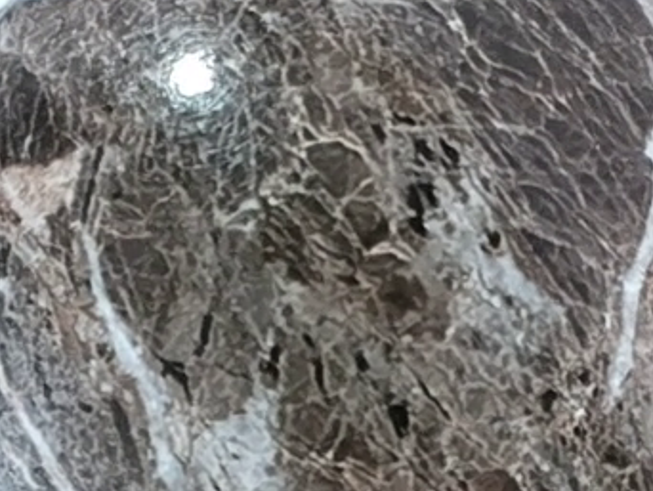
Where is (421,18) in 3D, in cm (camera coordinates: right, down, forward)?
(1.5, -3.8, 10.4)

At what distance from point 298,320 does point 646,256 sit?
5.7 centimetres

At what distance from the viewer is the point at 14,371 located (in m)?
0.096

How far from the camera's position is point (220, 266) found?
98 millimetres

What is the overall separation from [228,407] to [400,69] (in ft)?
0.194

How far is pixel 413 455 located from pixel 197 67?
70mm

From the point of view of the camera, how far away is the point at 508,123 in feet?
0.332

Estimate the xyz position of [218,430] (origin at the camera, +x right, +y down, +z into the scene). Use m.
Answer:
(-0.016, 0.027, 0.094)

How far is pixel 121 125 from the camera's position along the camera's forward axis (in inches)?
3.99

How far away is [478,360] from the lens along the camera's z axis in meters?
0.096

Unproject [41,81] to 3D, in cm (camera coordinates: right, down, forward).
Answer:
(-4.8, -2.9, 10.3)

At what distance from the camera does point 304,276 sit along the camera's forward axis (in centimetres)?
9.8

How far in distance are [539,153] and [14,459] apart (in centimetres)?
9.8

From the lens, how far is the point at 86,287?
9.7 centimetres

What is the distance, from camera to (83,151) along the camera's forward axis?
0.330 feet

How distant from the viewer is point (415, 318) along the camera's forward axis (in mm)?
97

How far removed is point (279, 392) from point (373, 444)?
0.053 ft

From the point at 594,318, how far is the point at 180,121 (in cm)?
7.2
